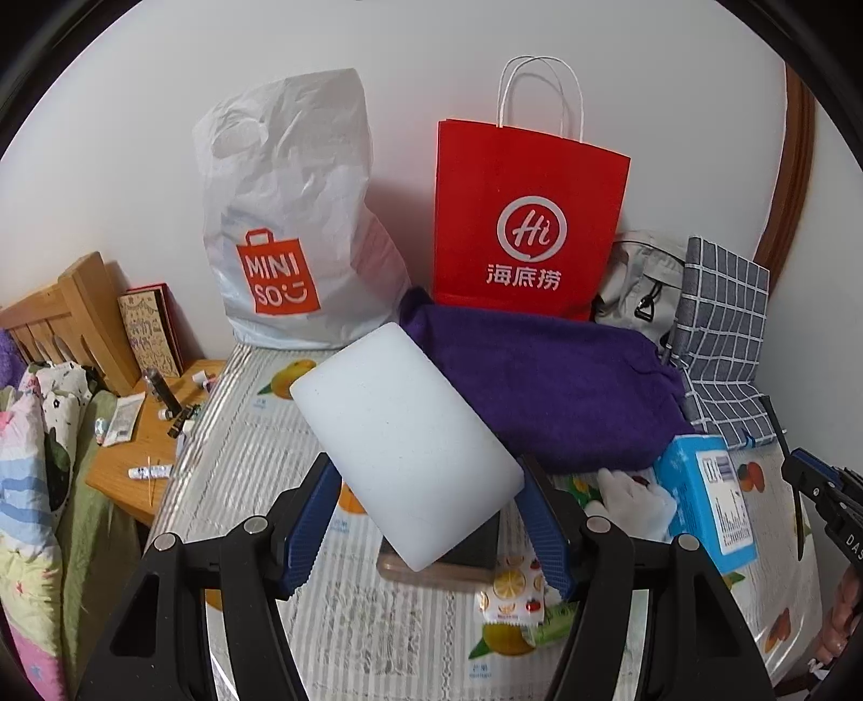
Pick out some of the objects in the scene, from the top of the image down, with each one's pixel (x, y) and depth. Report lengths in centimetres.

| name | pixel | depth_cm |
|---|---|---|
| red paper bag | [526, 221] | 34.2 |
| white plastic bag | [298, 258] | 29.0 |
| white backpack | [639, 290] | 40.8 |
| brown book | [145, 311] | 51.4 |
| purple towel | [576, 397] | 37.4 |
| white glove | [642, 511] | 22.5 |
| snack packet | [515, 596] | 20.5 |
| snack packet | [559, 618] | 18.6 |

